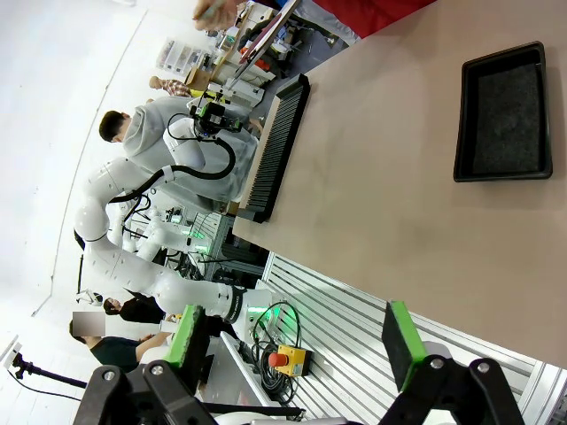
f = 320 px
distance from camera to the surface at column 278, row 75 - 4093 mm
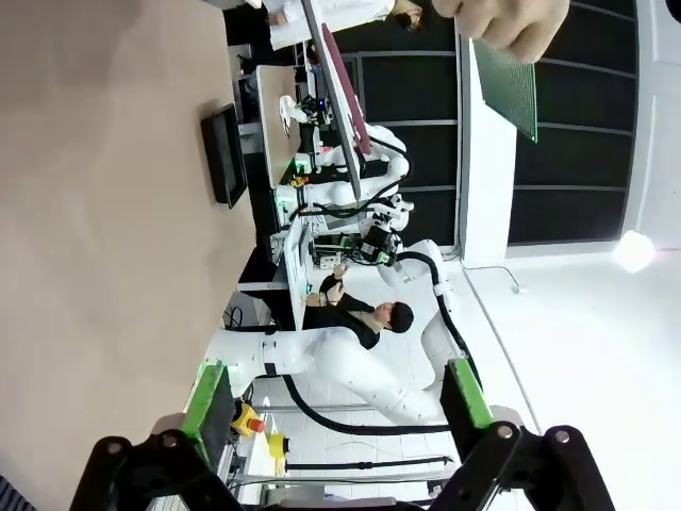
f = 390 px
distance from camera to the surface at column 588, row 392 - 2913 mm
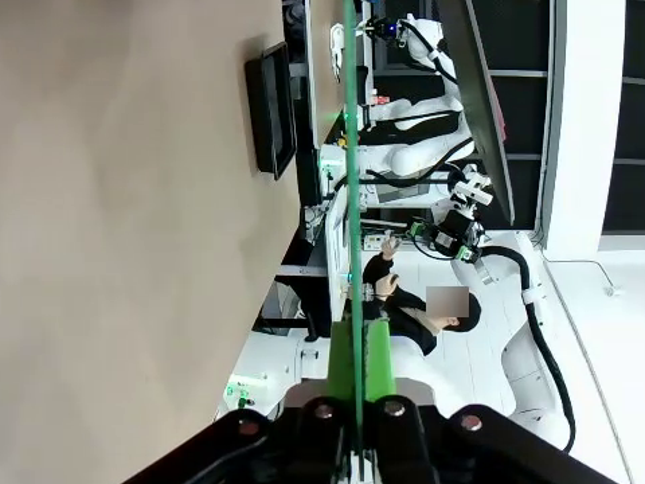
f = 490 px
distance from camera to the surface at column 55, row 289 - 281 mm
